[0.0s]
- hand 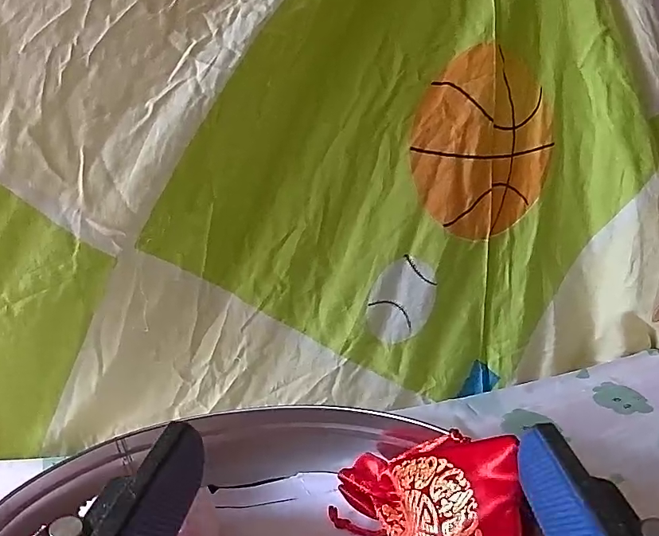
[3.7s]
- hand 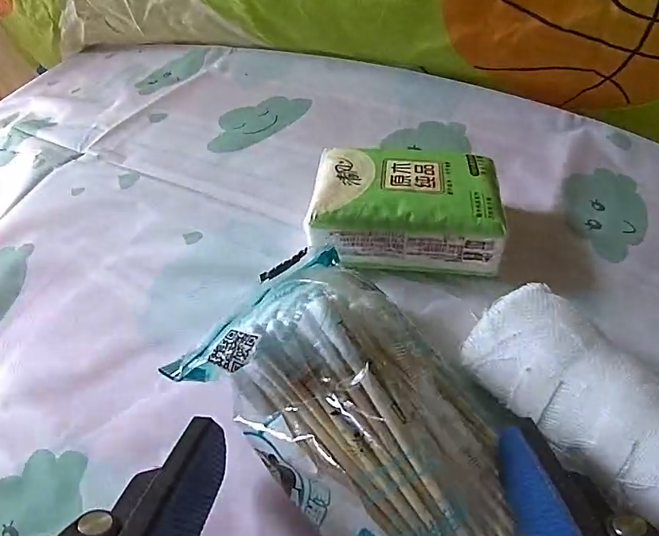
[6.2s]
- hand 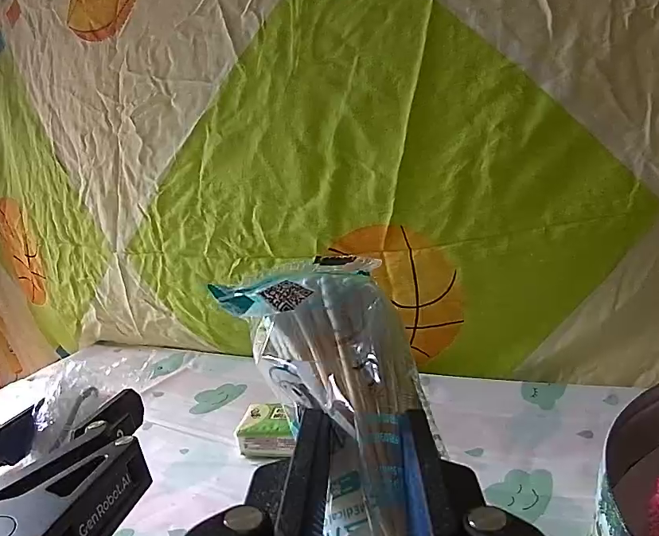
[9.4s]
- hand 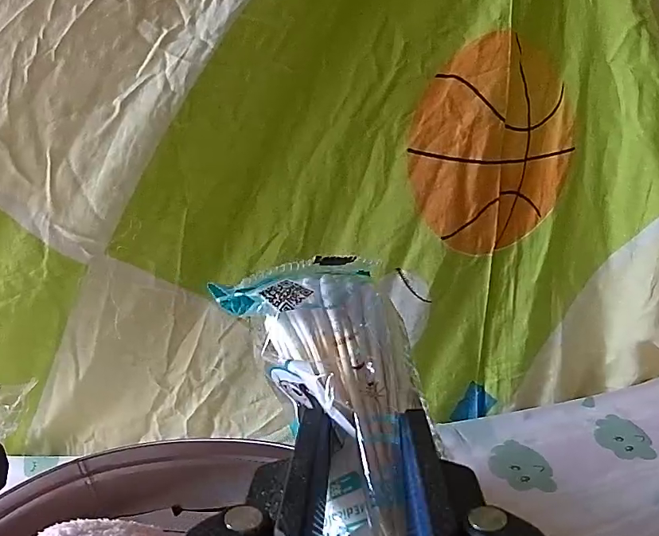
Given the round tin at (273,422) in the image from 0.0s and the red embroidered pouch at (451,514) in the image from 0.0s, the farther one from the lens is the round tin.
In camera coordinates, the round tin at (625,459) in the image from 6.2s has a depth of 0.248 meters.
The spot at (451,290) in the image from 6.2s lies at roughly 0.407 meters from the camera.
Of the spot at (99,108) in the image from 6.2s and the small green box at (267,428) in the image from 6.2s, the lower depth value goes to the small green box at (267,428) in the image from 6.2s.
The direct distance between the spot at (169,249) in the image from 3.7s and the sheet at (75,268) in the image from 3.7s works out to 0.045 meters.
